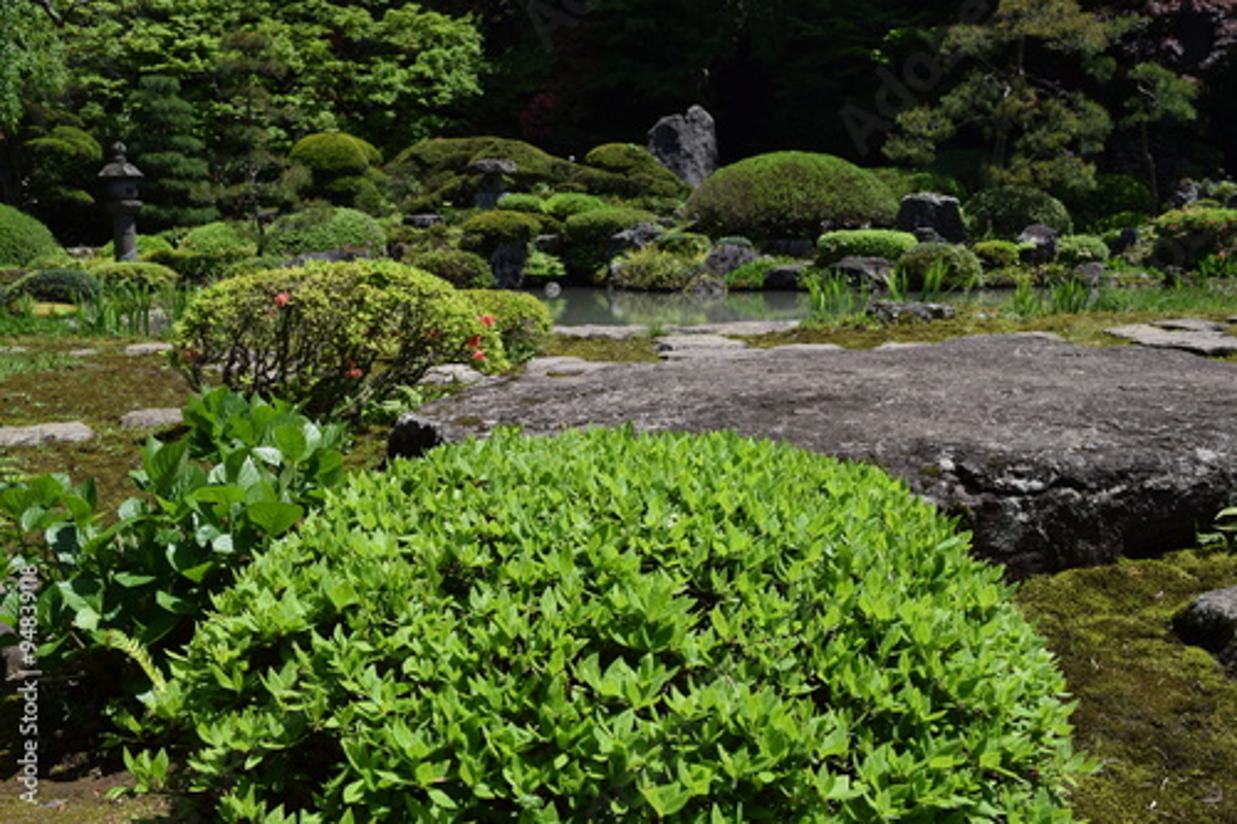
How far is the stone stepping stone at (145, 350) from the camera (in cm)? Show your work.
Edge pixels: (123, 350), (172, 347)
Actual span ≈ 36.8 cm
Span in pixels = √((172 - 123)² + (350 - 347)²) = 49 px
Focal length ≈ 980 px
Depth = focal length · actual span / span in pixels = 980 · 36.8 / 49 = 736.0 cm
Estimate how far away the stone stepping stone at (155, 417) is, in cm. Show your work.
Edge pixels: (119, 421), (182, 415)
Actual span ≈ 33.8 cm
Span in pixels = √((182 - 119)² + (421 - 415)²) = 63 px
Depth = focal length · actual span / span in pixels = 980 · 33.8 / 63 = 525.8 cm
